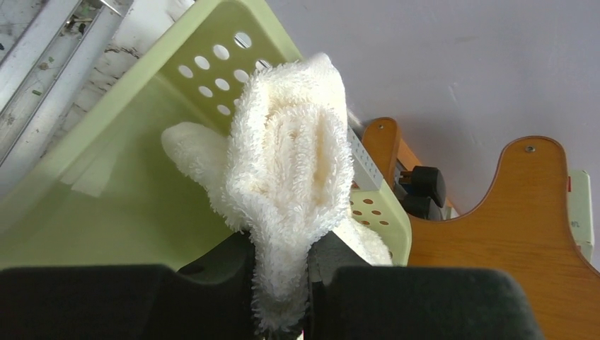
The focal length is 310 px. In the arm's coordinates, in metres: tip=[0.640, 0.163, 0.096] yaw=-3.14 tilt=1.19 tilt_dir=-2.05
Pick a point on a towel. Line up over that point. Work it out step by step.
Towel: pixel (274, 173)
Spot straight below the gripper: (209, 210)
Offset right in the picture: about -0.038 m (measured parallel to the ground, though from here the point appears right of the landing spot)
Offset up in the picture: about 0.014 m
Picture right, in the arm's axes = (cos(yaw), sin(yaw)) = (cos(-3.14), sin(-3.14)) = (-1.000, -0.002)
Picture up, in the arm's axes = (-sin(yaw), cos(yaw)) = (0.002, -1.000)
Move = offset right * picture right + offset up * picture up = -0.038 * (-1.000, -0.002) + 0.014 * (0.002, -1.000) = (0.038, -0.014) m
Target = tip + move = (0.640, 0.163) + (0.038, -0.014) = (0.678, 0.149) m
Length of the move = sqrt(0.038^2 + (-0.014)^2) = 0.040 m
Already lined up (within 0.02 m)? 0.040 >= 0.02, so no
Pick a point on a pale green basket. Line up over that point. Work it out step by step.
Pale green basket: pixel (105, 207)
Spot straight below the gripper: (209, 210)
Offset right in the picture: about -0.058 m
Offset up in the picture: about 0.002 m
Picture right, in the arm's axes = (cos(yaw), sin(yaw)) = (cos(-3.14), sin(-3.14)) = (-1.000, -0.002)
Picture up, in the arm's axes = (-sin(yaw), cos(yaw)) = (0.002, -1.000)
Move = offset right * picture right + offset up * picture up = -0.058 * (-1.000, -0.002) + 0.002 * (0.002, -1.000) = (0.058, -0.002) m
Target = tip + move = (0.640, 0.163) + (0.058, -0.002) = (0.698, 0.161) m
Length of the move = sqrt(0.058^2 + (-0.002)^2) = 0.058 m
Already lined up (within 0.02 m)? 0.058 >= 0.02, so no
